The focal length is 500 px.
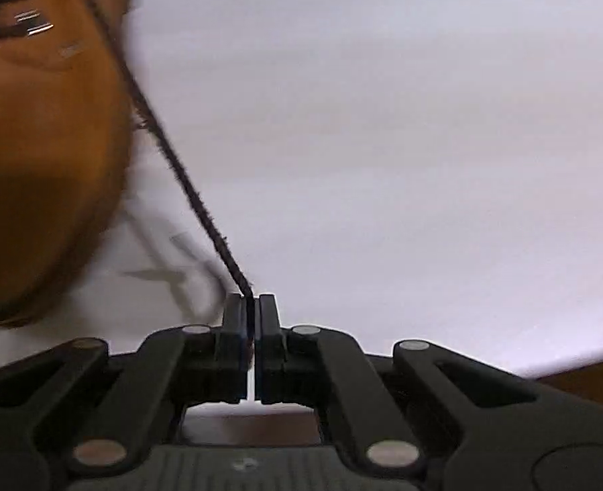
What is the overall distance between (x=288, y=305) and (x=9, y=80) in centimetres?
17.4

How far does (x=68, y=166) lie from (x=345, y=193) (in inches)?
5.63

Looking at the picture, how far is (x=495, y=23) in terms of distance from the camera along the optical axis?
0.933ft

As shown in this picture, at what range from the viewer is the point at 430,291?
255 mm

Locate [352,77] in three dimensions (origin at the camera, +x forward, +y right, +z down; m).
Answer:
(0.284, 0.032, -0.099)

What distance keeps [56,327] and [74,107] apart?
12.2cm

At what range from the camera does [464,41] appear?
283 millimetres

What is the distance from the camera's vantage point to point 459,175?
0.266 m

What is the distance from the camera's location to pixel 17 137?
0.188 metres

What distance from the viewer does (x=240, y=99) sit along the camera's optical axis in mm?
285

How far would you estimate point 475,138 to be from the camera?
270 millimetres

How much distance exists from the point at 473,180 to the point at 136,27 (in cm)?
23.5

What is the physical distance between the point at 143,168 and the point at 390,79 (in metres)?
0.153

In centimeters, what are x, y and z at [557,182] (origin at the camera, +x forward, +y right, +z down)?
(26.3, 15.1, -3.3)

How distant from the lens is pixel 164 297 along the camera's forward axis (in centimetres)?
25.1

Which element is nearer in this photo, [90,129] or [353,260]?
[90,129]

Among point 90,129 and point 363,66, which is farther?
point 363,66

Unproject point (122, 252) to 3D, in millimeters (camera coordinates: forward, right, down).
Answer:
(254, -95, 5)

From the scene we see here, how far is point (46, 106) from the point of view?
0.191 meters

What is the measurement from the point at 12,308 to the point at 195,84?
0.559ft
